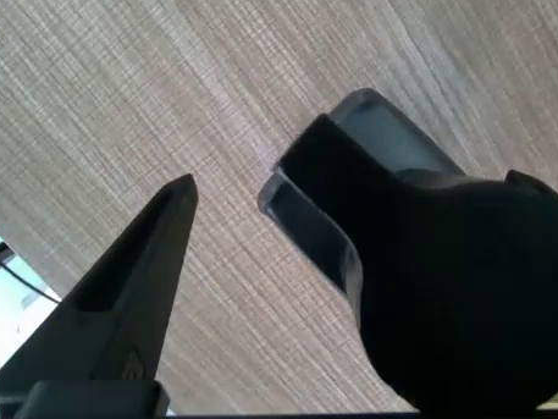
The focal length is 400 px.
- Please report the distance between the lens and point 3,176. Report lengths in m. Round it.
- 0.19 metres
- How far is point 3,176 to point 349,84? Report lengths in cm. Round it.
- 16 centimetres
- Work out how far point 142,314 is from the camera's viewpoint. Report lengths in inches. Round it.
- 3 inches
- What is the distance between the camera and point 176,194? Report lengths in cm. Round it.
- 11 centimetres
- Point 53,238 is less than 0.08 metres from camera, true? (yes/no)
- no
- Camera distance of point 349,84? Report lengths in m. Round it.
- 0.17 metres
